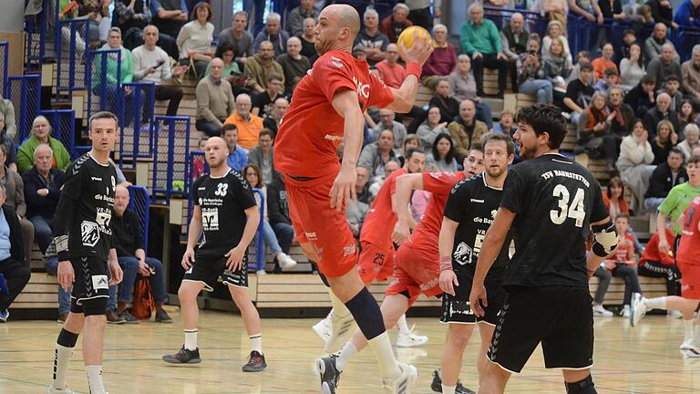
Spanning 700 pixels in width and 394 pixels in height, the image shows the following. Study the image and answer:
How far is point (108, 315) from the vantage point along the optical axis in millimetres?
12945

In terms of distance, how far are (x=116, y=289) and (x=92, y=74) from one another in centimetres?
372

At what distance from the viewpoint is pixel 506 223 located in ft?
19.1

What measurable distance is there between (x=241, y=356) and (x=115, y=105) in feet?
18.9

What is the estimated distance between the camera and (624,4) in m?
24.8

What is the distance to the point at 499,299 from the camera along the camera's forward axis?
7570mm

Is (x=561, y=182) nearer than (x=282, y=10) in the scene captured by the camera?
Yes

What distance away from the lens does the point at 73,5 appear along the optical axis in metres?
16.1

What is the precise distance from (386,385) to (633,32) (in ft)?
58.6

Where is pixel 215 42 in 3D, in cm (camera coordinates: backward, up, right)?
(-1961, 278, -242)

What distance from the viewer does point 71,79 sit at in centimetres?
1549

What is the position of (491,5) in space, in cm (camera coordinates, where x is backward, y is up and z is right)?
(-2186, 383, 284)

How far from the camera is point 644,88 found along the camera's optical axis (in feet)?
67.8

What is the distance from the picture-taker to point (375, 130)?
16.8 metres

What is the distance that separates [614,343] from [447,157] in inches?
167

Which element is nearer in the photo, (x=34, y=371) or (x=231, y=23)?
(x=34, y=371)

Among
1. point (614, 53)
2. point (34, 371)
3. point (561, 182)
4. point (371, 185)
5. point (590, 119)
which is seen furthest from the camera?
point (614, 53)

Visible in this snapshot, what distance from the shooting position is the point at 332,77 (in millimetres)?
6129

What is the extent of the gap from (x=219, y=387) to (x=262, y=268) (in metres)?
6.02

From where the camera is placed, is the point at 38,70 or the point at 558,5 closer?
the point at 38,70

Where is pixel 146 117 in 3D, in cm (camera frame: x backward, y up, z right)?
(-1530, 112, -286)

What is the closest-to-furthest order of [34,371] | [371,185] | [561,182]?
[561,182] < [34,371] < [371,185]

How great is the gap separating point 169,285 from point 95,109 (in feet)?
8.72
